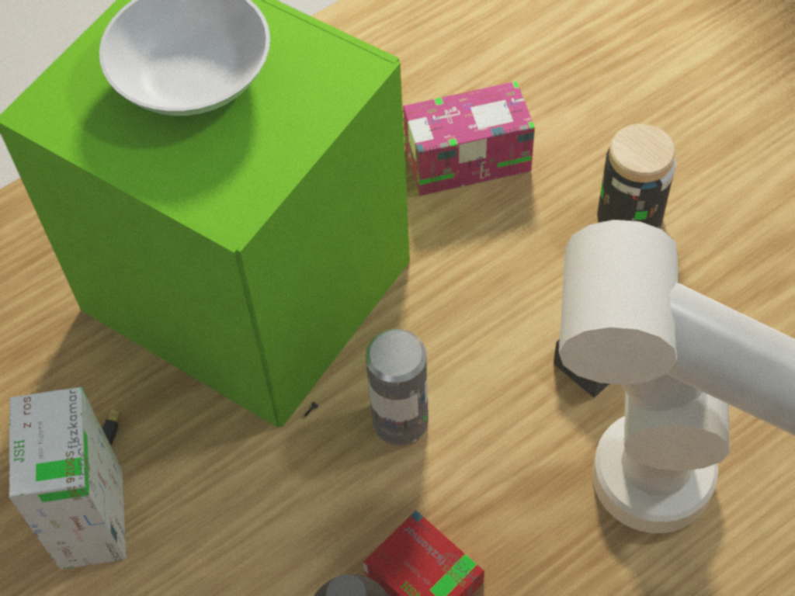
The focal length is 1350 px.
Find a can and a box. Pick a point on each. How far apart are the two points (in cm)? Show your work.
Can: at (397, 386), depth ≈ 115.9 cm
Box: at (422, 563), depth ≈ 117.3 cm
Gap across the image ≈ 15.6 cm
Depth gap = 117.3 - 115.9 = 1.4 cm
Straight-line distance = √(gap across the image² + depth gap²) = √(15.6² + 1.4²) = 15.7 cm
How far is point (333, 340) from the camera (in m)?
1.288
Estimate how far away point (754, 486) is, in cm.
123.2
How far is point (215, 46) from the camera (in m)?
1.127
